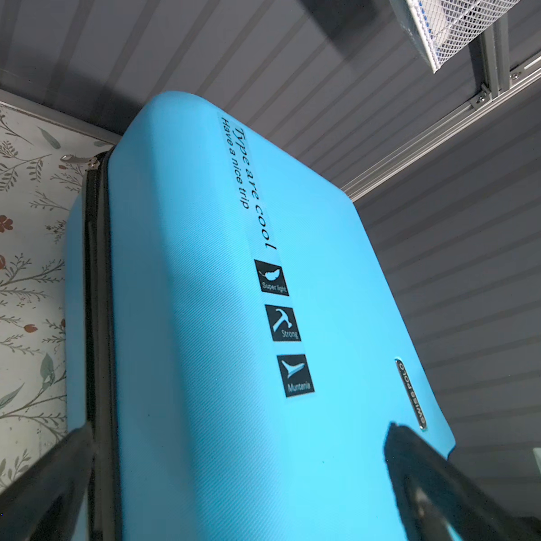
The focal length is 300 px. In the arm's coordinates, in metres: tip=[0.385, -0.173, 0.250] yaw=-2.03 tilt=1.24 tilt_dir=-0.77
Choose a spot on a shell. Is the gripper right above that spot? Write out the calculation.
Shell: pixel (227, 281)
Spot straight below the gripper: (101, 478)
Error right in the picture ≈ 0.013 m
Error up in the picture ≈ 0.077 m
Picture right, in the arm's axes = (cos(yaw), sin(yaw)) = (cos(-2.03), sin(-2.03)) = (-0.443, -0.896)
Picture up, in the arm's axes = (-sin(yaw), cos(yaw)) = (0.896, -0.443)
Move = error right · picture right + error up · picture up = 0.013 · (-0.443, -0.896) + 0.077 · (0.896, -0.443) = (0.063, -0.046) m
Goal = tip + move = (0.385, -0.173) + (0.063, -0.046) = (0.448, -0.219) m
Distance to move = √(0.063² + (-0.046)²) = 0.078 m
Lined up (within 0.02 m)? 0.078 ≥ 0.02, so no
